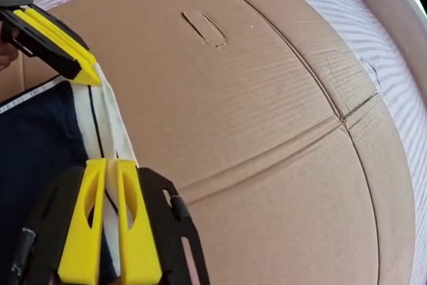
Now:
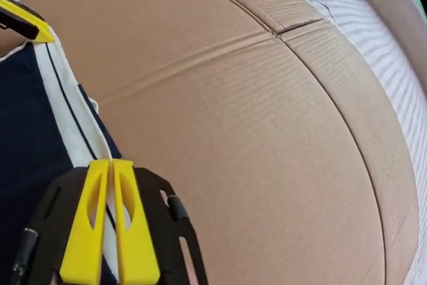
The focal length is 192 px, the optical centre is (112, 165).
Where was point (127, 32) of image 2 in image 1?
[203, 94]
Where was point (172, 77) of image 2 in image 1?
[255, 177]
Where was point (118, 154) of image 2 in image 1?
hidden
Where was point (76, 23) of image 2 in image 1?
[132, 63]
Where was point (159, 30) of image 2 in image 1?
[239, 100]
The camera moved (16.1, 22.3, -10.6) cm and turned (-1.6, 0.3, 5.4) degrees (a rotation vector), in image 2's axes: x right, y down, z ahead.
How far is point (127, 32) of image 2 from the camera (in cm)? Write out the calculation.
Same point in image 1: (203, 94)
Lens distortion: too large to triangulate
Depth by eye ≈ 54.9 cm
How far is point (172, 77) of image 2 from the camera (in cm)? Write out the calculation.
Same point in image 1: (255, 177)
Lens distortion: too large to triangulate
Depth by eye ≈ 47.4 cm
